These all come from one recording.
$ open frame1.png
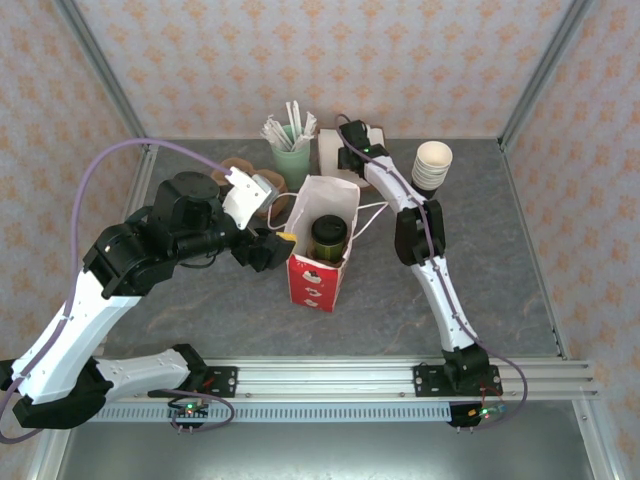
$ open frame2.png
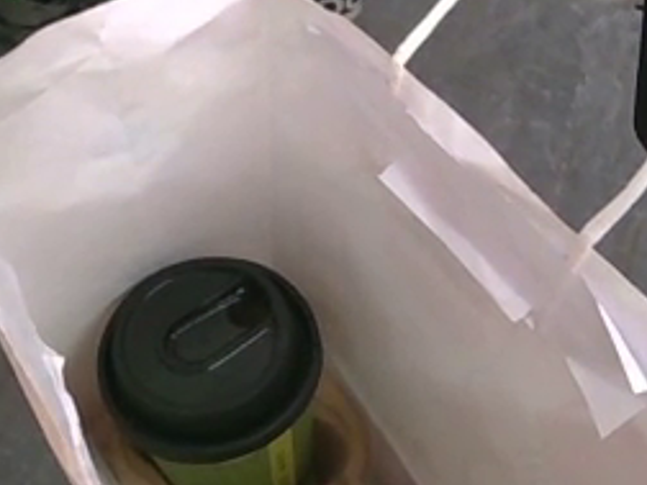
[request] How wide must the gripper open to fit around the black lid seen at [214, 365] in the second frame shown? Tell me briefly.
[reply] Something like 8.7 cm.
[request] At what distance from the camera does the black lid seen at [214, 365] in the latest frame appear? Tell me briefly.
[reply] Close to 38.3 cm.
